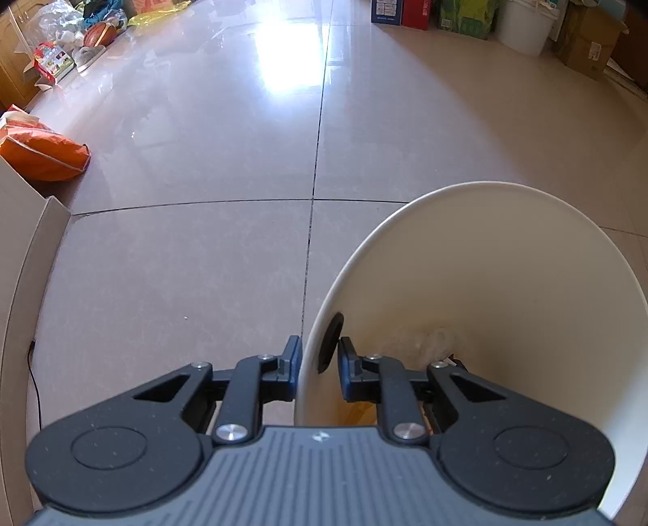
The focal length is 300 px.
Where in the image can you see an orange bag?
[41, 156]

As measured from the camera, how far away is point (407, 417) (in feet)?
0.219

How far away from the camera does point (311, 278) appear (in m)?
0.426

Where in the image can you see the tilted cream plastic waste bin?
(506, 283)

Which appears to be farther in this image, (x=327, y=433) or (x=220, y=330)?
(x=220, y=330)

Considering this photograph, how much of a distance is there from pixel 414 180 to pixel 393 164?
49 millimetres

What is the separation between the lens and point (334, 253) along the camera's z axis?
437 mm

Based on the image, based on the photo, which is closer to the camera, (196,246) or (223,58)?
(196,246)

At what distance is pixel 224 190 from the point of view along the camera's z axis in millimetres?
506

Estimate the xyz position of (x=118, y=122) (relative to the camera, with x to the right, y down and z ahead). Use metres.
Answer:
(-0.571, -0.420, 0.650)

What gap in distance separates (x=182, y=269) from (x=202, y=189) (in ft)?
0.518

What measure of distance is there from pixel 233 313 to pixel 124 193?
15.29 inches

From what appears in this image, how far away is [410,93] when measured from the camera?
22.32 inches

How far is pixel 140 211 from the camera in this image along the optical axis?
0.512 meters

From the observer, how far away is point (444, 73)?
0.596 metres

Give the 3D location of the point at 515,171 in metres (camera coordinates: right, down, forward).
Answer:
(0.369, -0.186, 0.464)

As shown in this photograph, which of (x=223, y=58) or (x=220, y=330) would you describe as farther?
(x=223, y=58)

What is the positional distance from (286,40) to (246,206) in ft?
2.042

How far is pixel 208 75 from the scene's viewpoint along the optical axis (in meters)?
0.673
